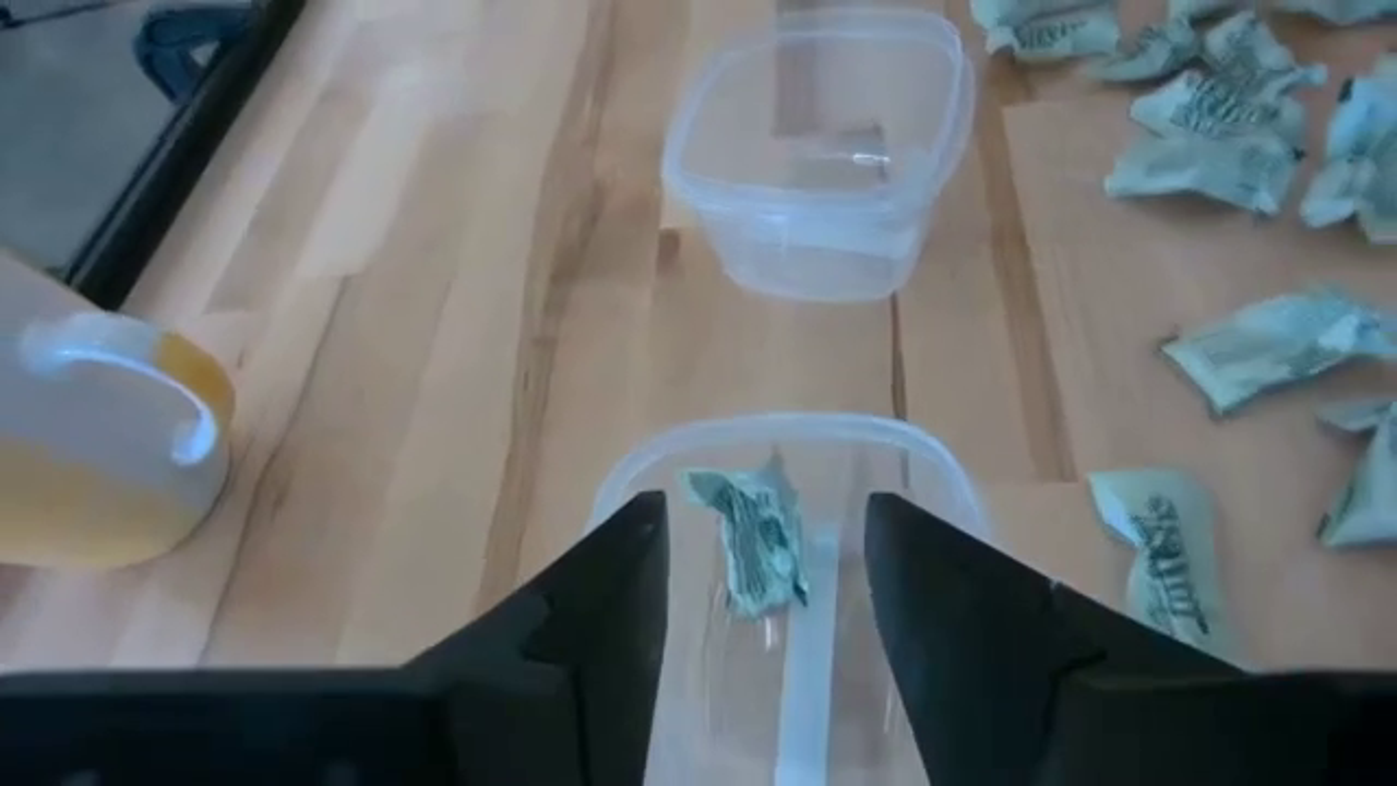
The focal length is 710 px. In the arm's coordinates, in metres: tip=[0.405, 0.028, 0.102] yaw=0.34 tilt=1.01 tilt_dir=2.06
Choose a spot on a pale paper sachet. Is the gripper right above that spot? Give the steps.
Pale paper sachet: at (1306, 330)
Spot straight below the gripper: (824, 680)
Offset right in the image ≈ 0.136 m
Offset up in the image ≈ 0.076 m
Image right, in the arm's axes = (cos(yaw), sin(yaw)) = (cos(0.34), sin(0.34)) = (0.943, 0.333)
Image up, in the arm's axes = (-sin(yaw), cos(yaw)) = (-0.333, 0.943)
Move = offset right × image right + offset up × image up = 0.136 × (0.943, 0.333) + 0.076 × (-0.333, 0.943) = (0.103, 0.117) m
New position = tip + move = (0.405, 0.028) + (0.103, 0.117) = (0.508, 0.145) m
Distance to move = √(0.103² + 0.117²) = 0.156 m
Lined up (within 0.02 m)? 0.156 ≥ 0.02, so no
